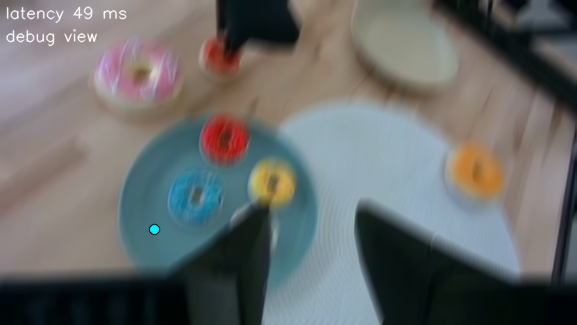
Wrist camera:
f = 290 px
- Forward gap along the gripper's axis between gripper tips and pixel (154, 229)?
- ~13.9 cm.
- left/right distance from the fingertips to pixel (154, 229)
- Left by 13.9 cm.
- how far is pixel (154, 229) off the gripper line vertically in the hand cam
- Down by 9.5 cm.
